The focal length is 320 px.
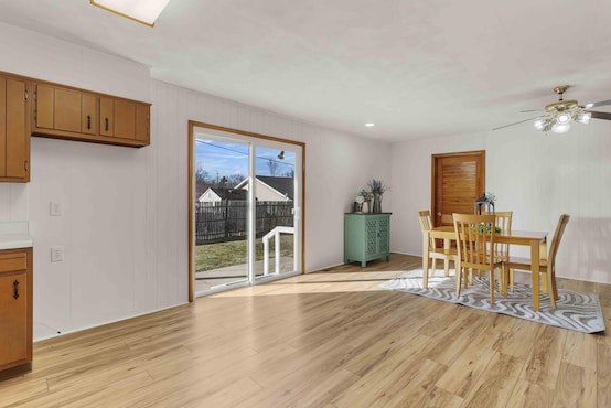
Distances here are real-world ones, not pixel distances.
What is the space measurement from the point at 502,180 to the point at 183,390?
579 cm

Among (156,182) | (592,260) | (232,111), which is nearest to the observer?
(156,182)

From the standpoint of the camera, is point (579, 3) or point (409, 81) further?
point (409, 81)

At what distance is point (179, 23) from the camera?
2282 millimetres

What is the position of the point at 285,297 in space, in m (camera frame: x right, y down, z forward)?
(-0.26, 1.15, 4.03)

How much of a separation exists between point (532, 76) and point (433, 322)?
2626 mm

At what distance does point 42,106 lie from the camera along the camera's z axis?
8.06 feet

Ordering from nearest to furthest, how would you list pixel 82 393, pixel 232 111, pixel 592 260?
1. pixel 82 393
2. pixel 232 111
3. pixel 592 260

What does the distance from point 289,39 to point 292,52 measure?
0.75 ft

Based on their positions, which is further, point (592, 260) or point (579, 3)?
point (592, 260)

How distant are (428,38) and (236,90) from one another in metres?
2.12

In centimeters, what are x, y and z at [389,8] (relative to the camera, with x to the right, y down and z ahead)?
(55, -127, 211)

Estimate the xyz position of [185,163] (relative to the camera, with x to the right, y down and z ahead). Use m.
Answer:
(-1.38, -0.46, 3.68)

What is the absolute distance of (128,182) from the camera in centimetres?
320

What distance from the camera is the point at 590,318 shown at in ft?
11.0

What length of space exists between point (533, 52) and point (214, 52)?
268cm

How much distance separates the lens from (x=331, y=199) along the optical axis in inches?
226

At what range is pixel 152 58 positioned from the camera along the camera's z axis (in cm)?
287

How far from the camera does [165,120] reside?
11.5 feet

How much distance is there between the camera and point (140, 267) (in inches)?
130

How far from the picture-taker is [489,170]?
589cm

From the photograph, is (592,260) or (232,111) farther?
(592,260)

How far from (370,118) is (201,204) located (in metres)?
2.84
